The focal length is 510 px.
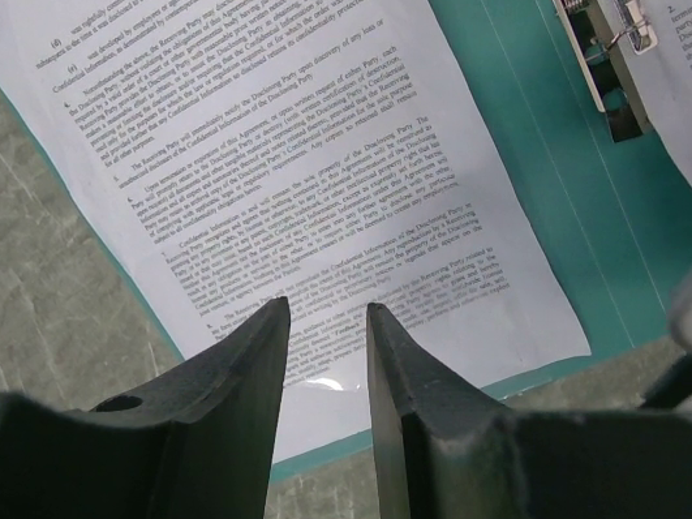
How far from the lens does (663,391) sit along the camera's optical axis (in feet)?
0.33

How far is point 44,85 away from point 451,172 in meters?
0.21

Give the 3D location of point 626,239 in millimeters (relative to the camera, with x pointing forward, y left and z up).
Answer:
(246, -136, 10)

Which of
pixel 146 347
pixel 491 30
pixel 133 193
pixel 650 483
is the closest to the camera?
pixel 650 483

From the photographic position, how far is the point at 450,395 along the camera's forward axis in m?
0.08

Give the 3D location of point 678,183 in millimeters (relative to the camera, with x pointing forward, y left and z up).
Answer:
(235, -155, 36)

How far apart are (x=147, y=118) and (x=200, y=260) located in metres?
0.08

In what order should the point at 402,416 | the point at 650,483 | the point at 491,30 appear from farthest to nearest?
the point at 491,30 → the point at 402,416 → the point at 650,483

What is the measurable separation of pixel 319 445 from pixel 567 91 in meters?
0.23

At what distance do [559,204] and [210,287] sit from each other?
187mm

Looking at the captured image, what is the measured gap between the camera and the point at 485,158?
23.9 centimetres

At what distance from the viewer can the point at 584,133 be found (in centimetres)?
23.3

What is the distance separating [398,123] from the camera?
0.24 m

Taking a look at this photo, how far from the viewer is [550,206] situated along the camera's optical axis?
0.807 ft

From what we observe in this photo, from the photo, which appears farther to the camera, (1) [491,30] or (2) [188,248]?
(2) [188,248]

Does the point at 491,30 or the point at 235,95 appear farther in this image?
the point at 235,95

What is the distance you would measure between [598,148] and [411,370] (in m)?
0.19

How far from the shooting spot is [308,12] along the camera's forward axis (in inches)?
9.02

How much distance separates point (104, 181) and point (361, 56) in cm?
14.9

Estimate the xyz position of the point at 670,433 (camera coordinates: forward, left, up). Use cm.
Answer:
(3.3, -2.1, -1.1)

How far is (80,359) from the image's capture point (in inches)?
12.23

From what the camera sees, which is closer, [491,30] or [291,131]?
[491,30]

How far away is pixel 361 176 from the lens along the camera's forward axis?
9.91 inches
